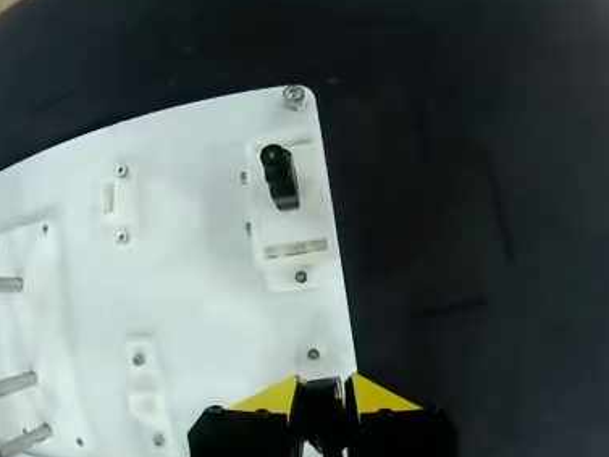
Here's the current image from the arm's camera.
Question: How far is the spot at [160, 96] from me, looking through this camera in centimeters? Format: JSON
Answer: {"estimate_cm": 15.9}

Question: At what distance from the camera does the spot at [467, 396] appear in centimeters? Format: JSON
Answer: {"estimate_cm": 12.9}

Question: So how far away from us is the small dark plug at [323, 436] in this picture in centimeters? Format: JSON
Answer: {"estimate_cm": 9.4}

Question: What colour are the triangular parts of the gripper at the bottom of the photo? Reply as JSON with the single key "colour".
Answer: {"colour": "yellow"}

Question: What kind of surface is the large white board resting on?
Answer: a dark, blackish surface

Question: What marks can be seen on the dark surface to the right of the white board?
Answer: It has a few faint, darker streaks or lines on it.

